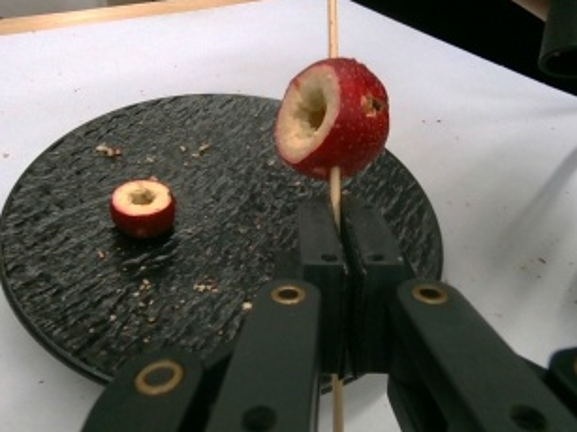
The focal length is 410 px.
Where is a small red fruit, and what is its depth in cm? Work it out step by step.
Pixel: (141, 200)
Edges: (111, 209), (173, 209)
Size in the image = 173 - 111 = 62 px
Physical size ≈ 2.7 cm
Depth = focal length * physical size / size in the image = 410 * 2.7 / 62 = 17.9 cm
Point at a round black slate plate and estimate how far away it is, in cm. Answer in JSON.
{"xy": [115, 295], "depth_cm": 16.5}
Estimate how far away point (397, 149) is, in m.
0.306
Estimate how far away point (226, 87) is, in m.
0.337
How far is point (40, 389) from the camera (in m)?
0.148
